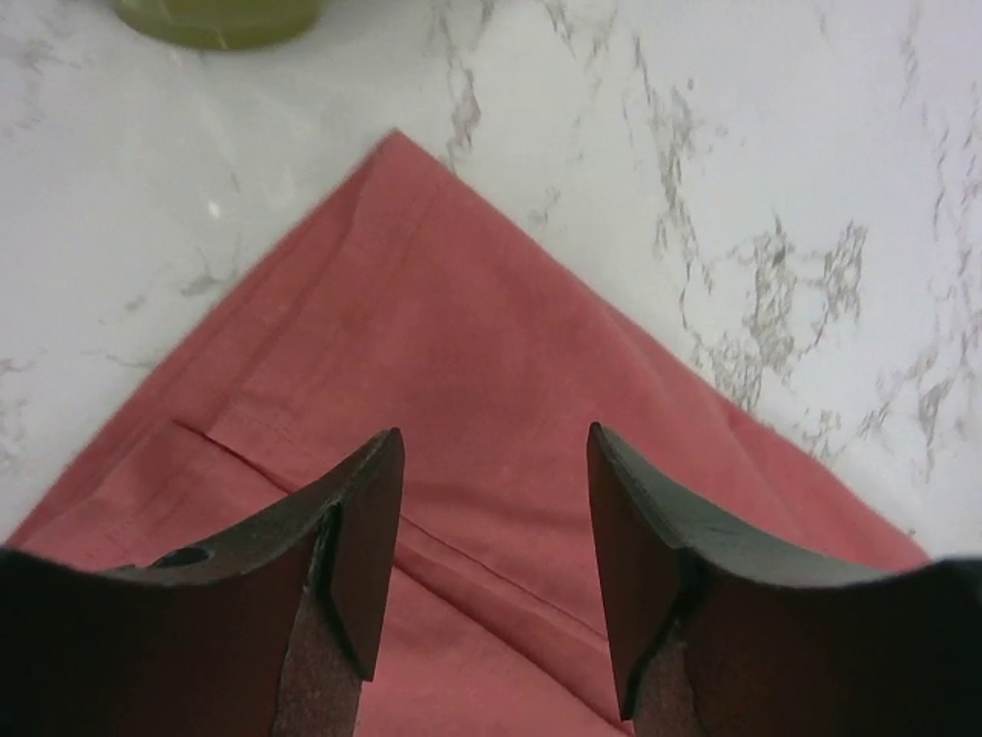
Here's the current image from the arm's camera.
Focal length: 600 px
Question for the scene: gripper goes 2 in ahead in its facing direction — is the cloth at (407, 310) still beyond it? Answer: Yes
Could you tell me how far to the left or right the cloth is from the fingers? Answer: 1.3 in left
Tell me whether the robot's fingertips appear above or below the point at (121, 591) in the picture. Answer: Above
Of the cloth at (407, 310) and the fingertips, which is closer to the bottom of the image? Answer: The fingertips
